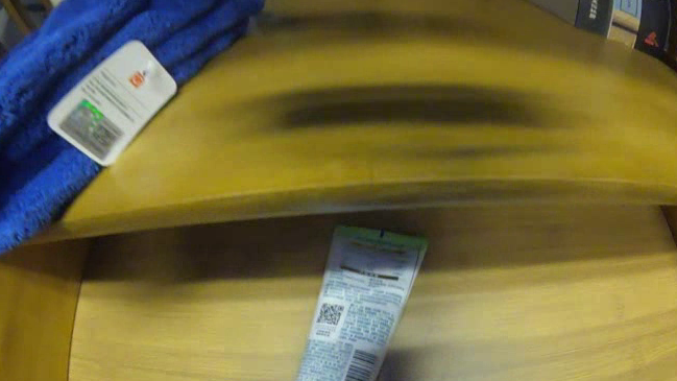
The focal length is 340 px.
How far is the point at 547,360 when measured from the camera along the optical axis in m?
0.151

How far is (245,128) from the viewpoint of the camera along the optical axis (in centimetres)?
11.1

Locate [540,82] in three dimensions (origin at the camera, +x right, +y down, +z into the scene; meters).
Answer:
(0.083, -0.057, 0.117)

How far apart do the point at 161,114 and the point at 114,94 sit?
2.6 centimetres

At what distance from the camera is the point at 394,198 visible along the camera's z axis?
9.0 centimetres

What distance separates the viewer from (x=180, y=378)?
16.8 cm

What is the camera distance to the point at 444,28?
15.7 cm

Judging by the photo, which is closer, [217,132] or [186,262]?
[217,132]

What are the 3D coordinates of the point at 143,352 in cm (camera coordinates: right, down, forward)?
(-13.4, 12.0, 18.0)

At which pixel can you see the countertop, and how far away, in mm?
(413,138), 98 mm

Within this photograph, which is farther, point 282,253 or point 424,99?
point 282,253

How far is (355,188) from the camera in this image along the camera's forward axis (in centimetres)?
9.0

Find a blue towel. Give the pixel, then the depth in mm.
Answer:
(57, 106), 85 mm

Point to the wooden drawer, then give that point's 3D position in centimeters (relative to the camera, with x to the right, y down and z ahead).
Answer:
(558,336), at (13.9, 9.1, 15.9)

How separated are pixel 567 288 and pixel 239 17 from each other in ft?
0.855

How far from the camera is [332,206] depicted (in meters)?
0.093

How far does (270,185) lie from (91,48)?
95 mm

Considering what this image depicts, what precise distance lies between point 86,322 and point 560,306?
0.346 m

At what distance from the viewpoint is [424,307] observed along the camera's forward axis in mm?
180

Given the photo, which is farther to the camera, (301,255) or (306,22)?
(301,255)

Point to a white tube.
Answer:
[349,336]
